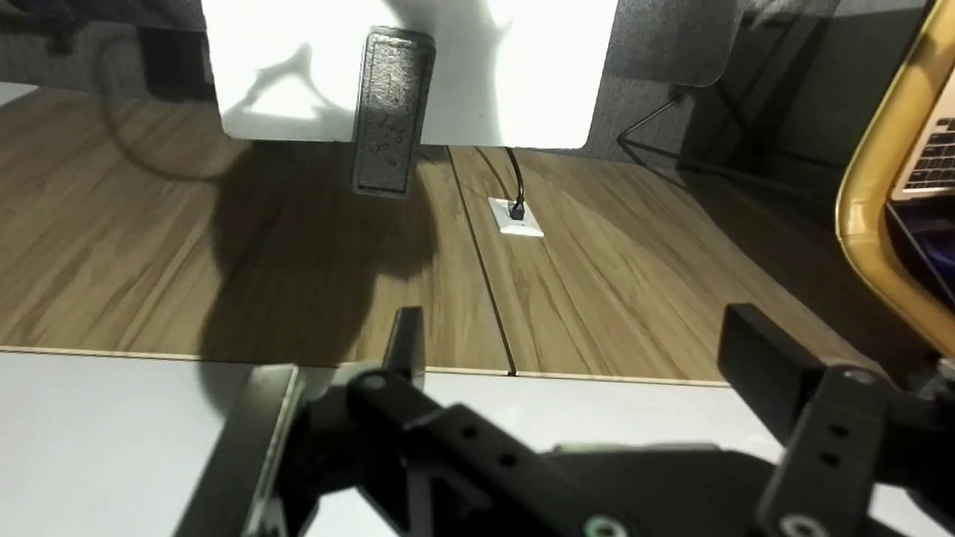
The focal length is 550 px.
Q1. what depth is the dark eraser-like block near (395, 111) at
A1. 42.0 cm

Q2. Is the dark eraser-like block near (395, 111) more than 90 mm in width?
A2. no

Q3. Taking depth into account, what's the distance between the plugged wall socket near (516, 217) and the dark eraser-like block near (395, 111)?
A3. 60.8 cm

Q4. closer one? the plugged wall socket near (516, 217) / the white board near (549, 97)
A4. the white board

